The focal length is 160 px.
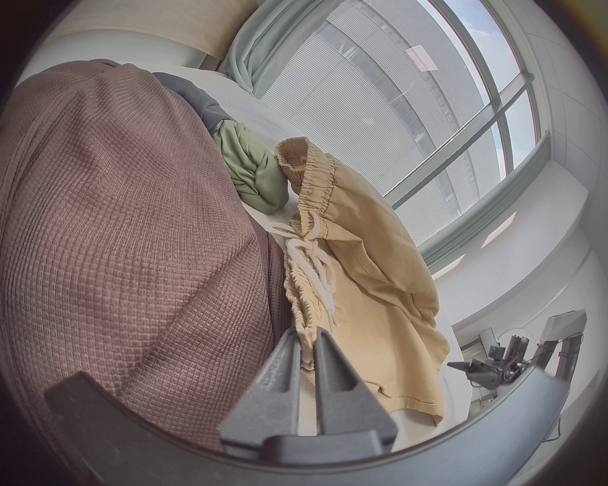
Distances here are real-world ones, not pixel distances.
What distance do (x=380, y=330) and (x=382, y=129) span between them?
1.330 meters

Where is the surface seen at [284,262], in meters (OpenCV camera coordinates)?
(-0.015, 0.015, 0.128)

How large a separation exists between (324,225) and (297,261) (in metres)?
0.059

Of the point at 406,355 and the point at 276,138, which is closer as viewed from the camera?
the point at 406,355

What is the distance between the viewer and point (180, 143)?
92 millimetres

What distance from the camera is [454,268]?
5.033 feet

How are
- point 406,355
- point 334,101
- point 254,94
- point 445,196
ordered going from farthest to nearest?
point 445,196 → point 334,101 → point 254,94 → point 406,355

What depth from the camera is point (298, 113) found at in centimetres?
91.8

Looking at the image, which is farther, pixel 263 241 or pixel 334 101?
pixel 334 101

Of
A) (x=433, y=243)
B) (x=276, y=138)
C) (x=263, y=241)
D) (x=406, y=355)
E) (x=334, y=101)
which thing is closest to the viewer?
(x=263, y=241)

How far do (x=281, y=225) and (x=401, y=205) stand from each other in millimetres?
1454

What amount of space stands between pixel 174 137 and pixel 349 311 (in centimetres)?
22.6

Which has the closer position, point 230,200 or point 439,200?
point 230,200

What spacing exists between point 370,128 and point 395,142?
244 millimetres

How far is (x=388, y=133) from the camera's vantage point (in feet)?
3.300

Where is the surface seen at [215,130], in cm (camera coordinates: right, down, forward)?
(-9.3, -12.0, 14.1)

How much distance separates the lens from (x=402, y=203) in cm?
128.0

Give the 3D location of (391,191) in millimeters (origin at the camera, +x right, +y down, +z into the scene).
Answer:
(804, -469, 1355)

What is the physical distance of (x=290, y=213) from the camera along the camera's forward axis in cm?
21.4

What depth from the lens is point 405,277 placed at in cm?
17.6

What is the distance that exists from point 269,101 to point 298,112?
0.663ft

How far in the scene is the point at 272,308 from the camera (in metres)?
0.103

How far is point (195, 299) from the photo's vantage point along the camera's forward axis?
0.063 meters
